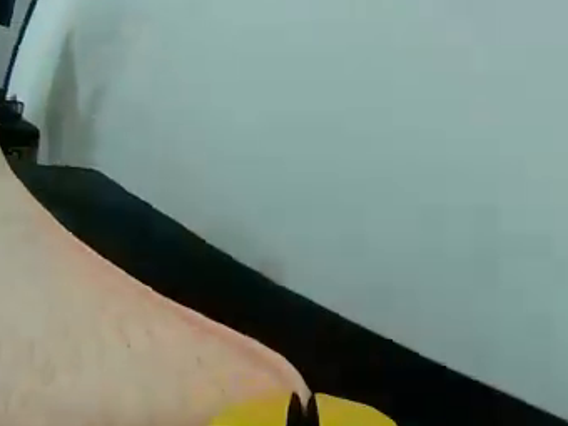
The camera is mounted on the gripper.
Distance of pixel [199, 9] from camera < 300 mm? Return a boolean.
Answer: false
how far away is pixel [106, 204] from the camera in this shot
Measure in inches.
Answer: about 24.4 in
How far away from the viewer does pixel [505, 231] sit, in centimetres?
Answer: about 36.0 cm
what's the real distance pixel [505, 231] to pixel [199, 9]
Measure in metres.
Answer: about 0.708 m
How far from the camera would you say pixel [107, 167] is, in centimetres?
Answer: about 84.2 cm
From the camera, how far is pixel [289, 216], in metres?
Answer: about 0.528 m
